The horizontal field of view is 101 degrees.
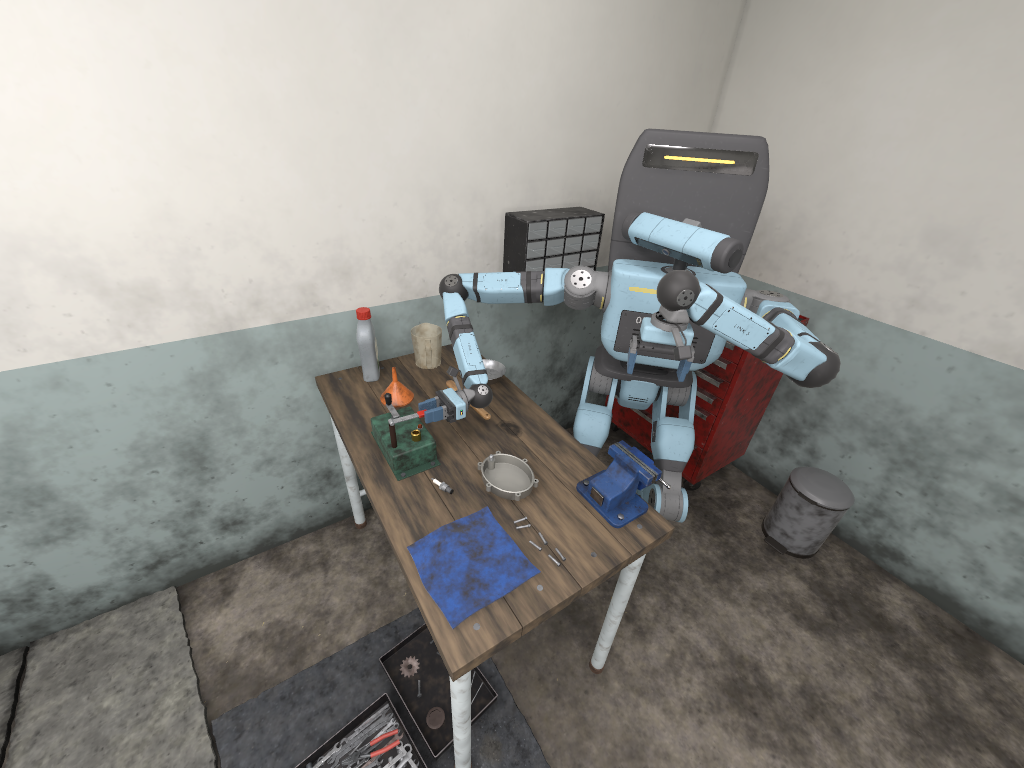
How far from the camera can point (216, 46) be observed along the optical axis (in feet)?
3.387

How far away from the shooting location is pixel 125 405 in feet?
4.263

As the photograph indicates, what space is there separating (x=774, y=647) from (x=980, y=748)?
0.621m

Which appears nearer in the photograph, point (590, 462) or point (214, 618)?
point (590, 462)

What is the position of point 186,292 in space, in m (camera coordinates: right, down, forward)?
(-0.966, -0.272, 1.243)

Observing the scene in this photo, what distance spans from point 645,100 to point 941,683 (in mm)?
2559

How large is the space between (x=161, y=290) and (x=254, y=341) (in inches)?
11.00

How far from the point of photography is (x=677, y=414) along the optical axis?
6.996 ft

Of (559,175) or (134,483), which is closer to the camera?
(134,483)

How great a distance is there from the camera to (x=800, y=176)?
71.90 inches

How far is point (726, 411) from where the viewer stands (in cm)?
192.0

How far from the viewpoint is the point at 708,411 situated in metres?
1.978

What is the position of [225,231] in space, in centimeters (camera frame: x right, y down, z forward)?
(-83.6, -44.5, 122.3)

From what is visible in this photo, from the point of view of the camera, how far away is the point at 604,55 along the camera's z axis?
1.593 m

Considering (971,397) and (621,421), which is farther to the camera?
(621,421)

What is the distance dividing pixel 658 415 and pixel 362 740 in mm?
1478

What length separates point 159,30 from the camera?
971 millimetres

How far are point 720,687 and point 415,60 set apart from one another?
2.338 metres

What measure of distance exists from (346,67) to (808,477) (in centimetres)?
234.6

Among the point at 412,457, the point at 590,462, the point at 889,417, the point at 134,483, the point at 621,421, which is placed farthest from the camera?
the point at 621,421

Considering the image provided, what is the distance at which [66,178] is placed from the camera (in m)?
1.004

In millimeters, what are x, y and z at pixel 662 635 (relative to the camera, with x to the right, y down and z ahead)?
(594, 992, 1653)

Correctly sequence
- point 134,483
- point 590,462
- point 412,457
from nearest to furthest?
point 412,457
point 590,462
point 134,483
